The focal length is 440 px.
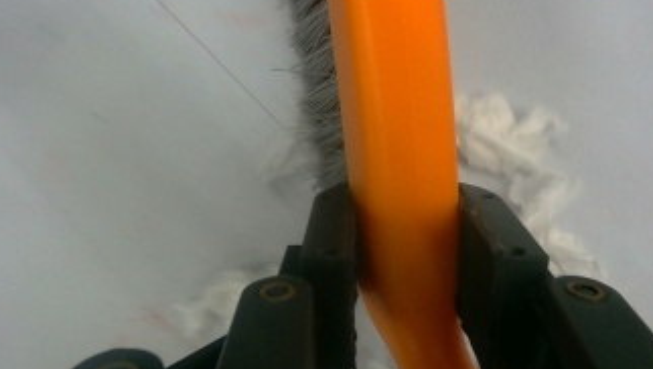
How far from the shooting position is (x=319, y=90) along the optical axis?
0.17m

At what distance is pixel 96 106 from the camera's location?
0.650ft

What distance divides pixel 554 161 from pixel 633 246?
43 millimetres

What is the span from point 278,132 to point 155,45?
0.07 m

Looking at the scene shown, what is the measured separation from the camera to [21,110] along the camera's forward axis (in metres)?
0.20

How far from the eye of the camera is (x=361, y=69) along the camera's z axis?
0.09 meters

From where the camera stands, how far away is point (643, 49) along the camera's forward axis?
6.07 inches

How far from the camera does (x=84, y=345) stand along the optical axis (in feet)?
0.64

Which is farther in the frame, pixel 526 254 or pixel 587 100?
pixel 587 100

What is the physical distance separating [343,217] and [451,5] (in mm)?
118

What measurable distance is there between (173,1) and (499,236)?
17.2 centimetres

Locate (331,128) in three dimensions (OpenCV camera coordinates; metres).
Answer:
(0.002, -0.022, 0.172)

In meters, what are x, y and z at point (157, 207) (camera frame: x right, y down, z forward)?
(-0.070, 0.010, 0.191)

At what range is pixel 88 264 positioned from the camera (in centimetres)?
19.7

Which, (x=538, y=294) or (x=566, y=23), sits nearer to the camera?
(x=538, y=294)

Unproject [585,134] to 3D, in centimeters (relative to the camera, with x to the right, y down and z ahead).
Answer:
(9.7, -1.9, 15.8)

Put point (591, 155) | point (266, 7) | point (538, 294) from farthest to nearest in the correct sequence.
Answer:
1. point (266, 7)
2. point (591, 155)
3. point (538, 294)

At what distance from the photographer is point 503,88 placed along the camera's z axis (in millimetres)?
164

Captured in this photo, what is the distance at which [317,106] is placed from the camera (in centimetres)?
17.6

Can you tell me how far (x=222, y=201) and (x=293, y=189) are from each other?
30mm

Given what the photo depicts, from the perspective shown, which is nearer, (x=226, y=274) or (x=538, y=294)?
(x=538, y=294)

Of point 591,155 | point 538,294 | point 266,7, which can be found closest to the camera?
point 538,294

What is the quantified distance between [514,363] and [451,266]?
0.077 ft
